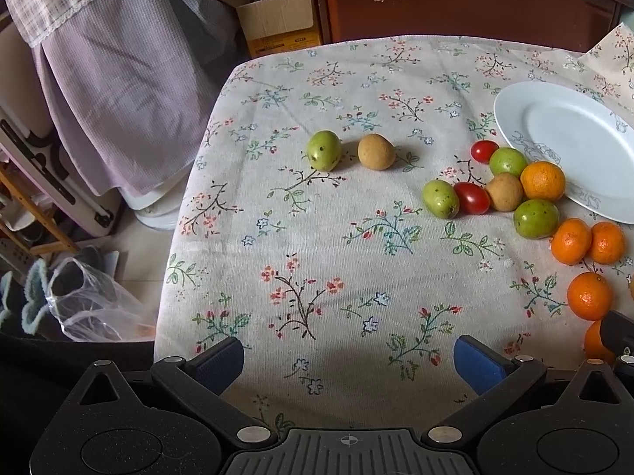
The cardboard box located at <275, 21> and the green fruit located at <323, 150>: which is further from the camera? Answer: the cardboard box
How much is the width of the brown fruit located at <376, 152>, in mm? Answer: 31 millimeters
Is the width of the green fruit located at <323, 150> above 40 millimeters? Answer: no
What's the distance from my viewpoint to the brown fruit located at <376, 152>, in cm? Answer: 23.5 centimeters
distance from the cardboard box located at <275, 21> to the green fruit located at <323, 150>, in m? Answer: 0.380 meters
